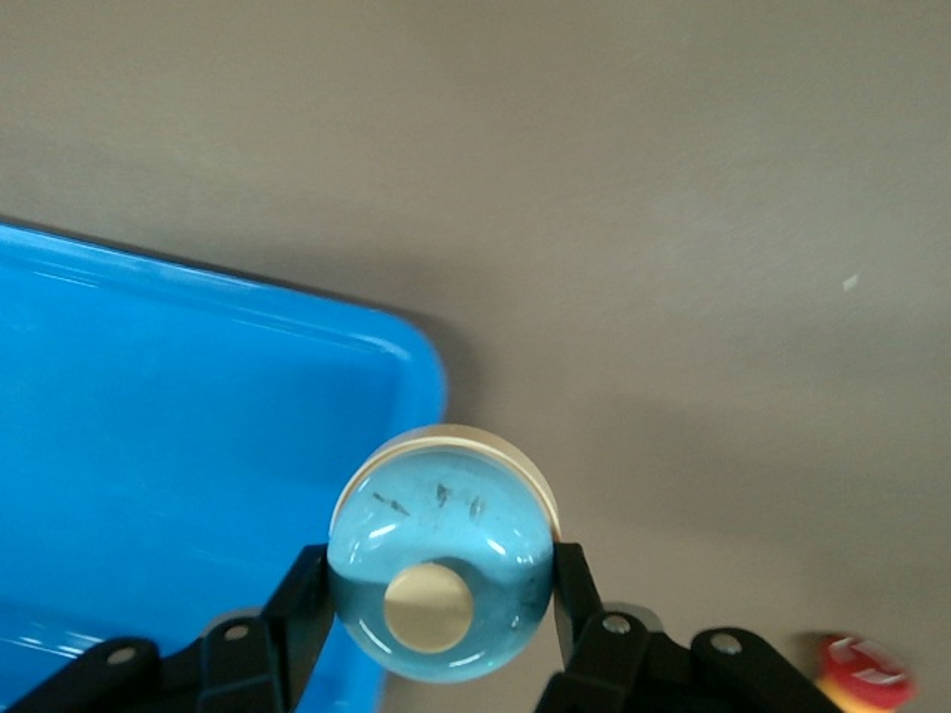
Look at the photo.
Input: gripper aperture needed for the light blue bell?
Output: About 5.4cm
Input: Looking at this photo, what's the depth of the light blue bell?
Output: About 12.9cm
